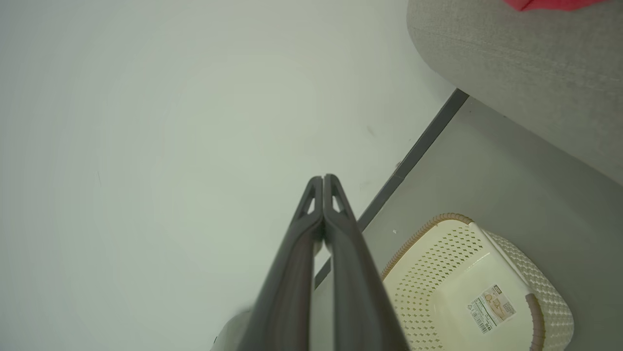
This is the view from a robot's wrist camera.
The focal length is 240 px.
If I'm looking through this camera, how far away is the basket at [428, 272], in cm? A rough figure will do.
50 cm from the camera.
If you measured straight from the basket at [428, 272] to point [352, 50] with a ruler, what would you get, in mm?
They're about 485 mm apart.
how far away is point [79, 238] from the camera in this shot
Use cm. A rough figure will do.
75 cm or so.
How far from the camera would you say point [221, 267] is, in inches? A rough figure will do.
Close to 37 in.
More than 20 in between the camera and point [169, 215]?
yes
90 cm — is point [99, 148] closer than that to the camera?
yes
